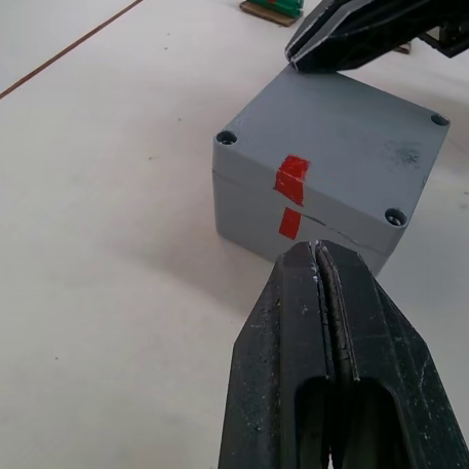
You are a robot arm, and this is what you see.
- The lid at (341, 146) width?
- 74 millimetres
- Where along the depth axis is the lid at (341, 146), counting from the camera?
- 155 millimetres
